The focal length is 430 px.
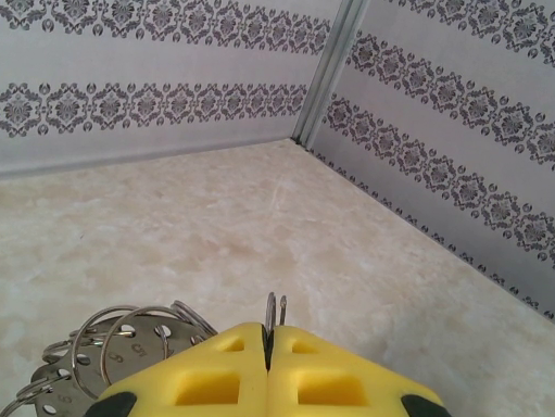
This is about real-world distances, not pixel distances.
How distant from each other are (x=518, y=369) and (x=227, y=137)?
57.4 centimetres

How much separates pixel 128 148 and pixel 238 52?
0.238 meters

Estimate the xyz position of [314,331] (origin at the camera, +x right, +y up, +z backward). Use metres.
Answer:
(0.039, -0.132, -0.463)

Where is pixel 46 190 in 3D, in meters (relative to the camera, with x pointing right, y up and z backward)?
(-0.280, 0.022, -0.505)

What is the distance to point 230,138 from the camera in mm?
807

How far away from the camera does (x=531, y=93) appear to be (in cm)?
66.0

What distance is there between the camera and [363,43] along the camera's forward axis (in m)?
0.826

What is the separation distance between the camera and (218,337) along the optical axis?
0.085 meters

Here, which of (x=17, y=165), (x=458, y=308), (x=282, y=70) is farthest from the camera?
(x=282, y=70)

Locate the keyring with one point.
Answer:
(88, 363)

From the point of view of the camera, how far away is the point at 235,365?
7.4 cm

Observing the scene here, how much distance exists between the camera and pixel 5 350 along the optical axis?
0.335m

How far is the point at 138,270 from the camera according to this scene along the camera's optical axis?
1.477ft

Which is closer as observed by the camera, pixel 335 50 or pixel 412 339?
pixel 412 339

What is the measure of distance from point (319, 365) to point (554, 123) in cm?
72.5

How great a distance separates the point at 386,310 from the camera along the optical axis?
1.747 feet

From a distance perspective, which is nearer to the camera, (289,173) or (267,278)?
(267,278)

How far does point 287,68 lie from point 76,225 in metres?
0.504
